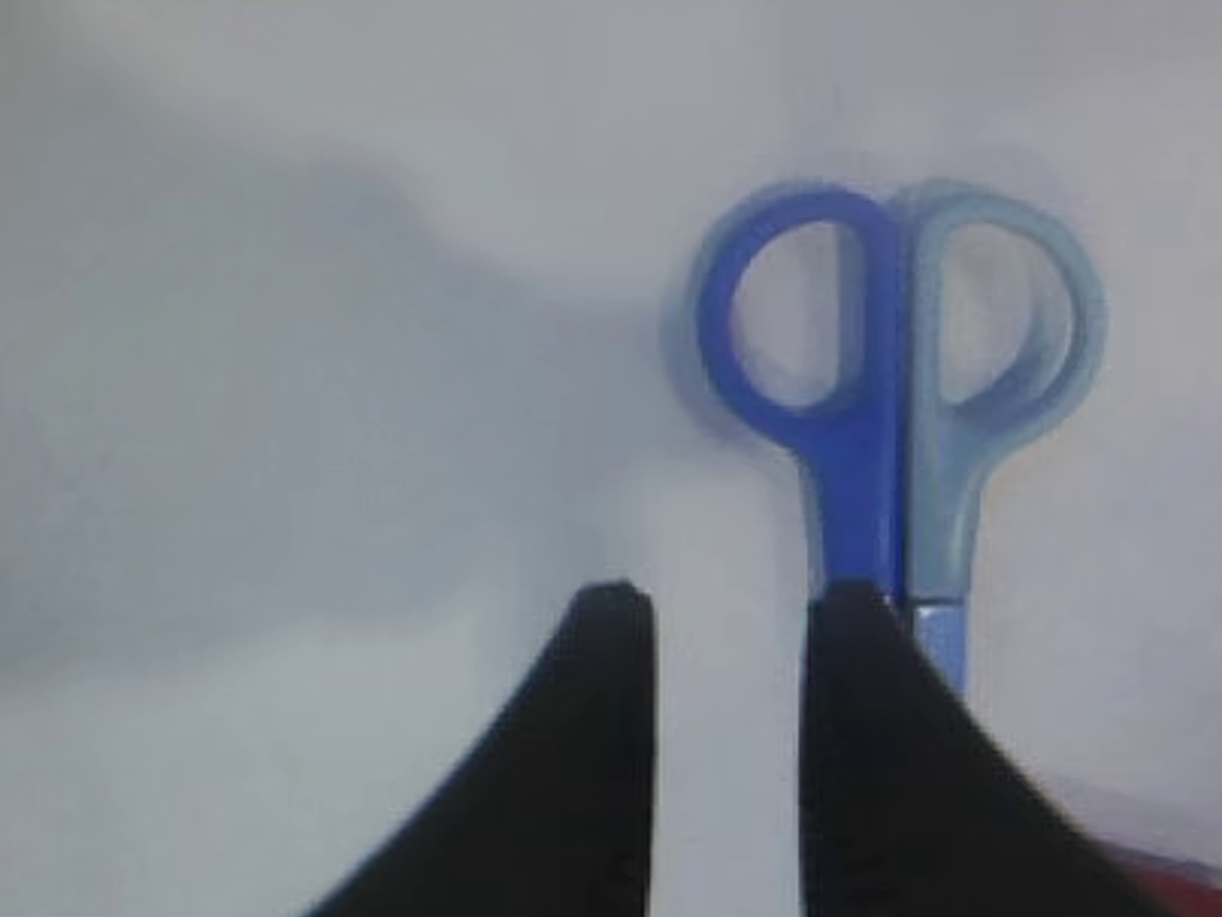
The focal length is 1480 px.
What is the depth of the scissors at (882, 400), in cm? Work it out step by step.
True size ≈ 4.6 cm
Edges: (696, 321), (1005, 453)
Apparent size = √((1005 − 696)² + (453 − 321)²) = 336 px
Distance from the camera = focal length × true size / apparent size = 1480 × 4.6 / 336 = 20.3 cm
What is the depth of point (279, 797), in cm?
19.7
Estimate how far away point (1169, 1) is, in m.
0.204
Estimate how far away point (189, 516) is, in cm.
19.5
